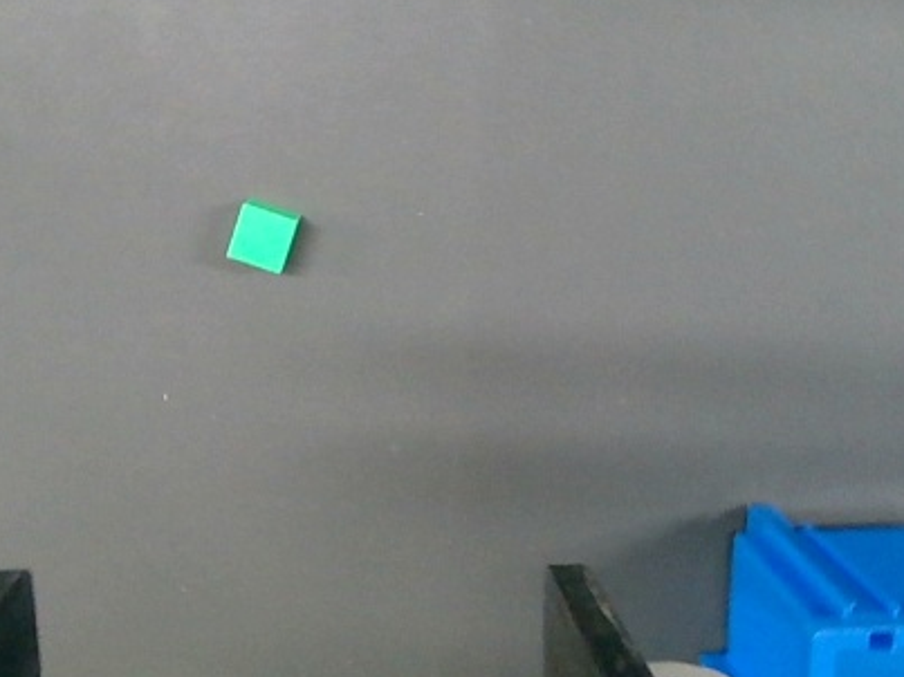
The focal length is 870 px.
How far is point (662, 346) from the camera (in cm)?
57.8
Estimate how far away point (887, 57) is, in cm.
53.7
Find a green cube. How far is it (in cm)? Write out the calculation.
Position in the image: (263, 236)
Edges: (254, 264), (273, 207)
Span in pixels = √((273 - 254)² + (264 - 207)²) = 60 px
Physical span ≈ 3.8 cm
Distance = focal length · physical span / span in pixels = 870 · 3.8 / 60 = 55.1 cm
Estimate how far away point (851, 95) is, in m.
0.542
